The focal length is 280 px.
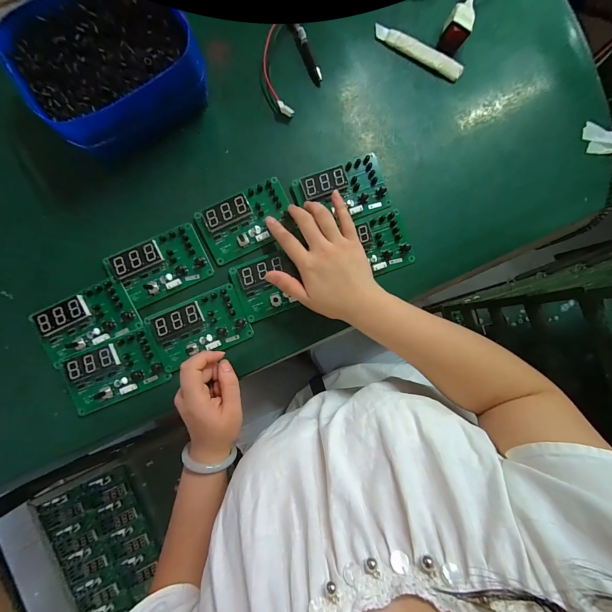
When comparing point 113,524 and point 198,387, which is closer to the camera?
point 198,387

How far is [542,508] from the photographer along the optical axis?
179mm

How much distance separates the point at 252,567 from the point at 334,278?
0.255m

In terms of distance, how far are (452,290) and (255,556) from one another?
112.0 cm

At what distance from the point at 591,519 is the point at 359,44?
0.553 meters

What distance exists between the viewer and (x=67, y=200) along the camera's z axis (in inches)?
15.16

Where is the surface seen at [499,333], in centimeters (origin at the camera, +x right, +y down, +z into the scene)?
(51.6, 7.4, 74.3)

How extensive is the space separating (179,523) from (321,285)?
0.320m

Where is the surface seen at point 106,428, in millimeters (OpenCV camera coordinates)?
(-279, 172, 391)

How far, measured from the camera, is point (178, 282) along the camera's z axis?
362mm

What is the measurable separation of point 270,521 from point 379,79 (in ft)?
1.761

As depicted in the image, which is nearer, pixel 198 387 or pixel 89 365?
pixel 198 387

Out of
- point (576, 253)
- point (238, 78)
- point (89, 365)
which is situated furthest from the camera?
point (576, 253)

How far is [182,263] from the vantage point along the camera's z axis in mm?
363

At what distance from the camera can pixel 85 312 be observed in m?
0.350

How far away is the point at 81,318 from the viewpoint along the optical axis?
1.149 ft

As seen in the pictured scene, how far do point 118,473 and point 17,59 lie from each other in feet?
3.009

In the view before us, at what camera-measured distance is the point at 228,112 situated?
0.388 meters

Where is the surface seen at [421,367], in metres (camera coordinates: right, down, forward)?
(0.138, 0.074, 0.336)

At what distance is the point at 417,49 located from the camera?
1.278 feet

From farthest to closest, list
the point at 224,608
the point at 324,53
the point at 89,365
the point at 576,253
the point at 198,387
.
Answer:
the point at 576,253, the point at 324,53, the point at 89,365, the point at 198,387, the point at 224,608

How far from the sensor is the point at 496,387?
0.307 metres
